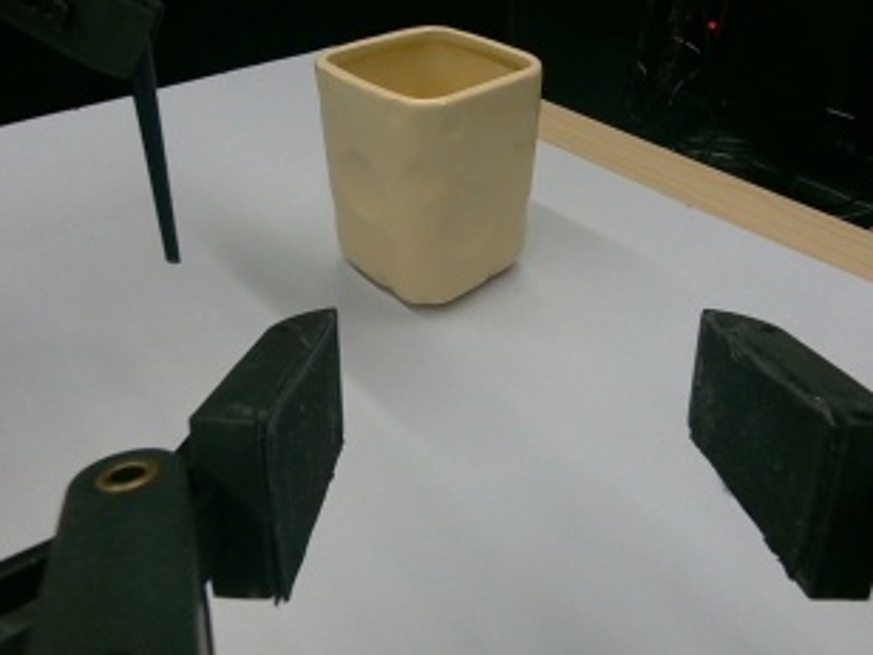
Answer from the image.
the cream square ceramic cup physical width: 9.8 centimetres
the cream square ceramic cup depth estimate: 24.0 centimetres
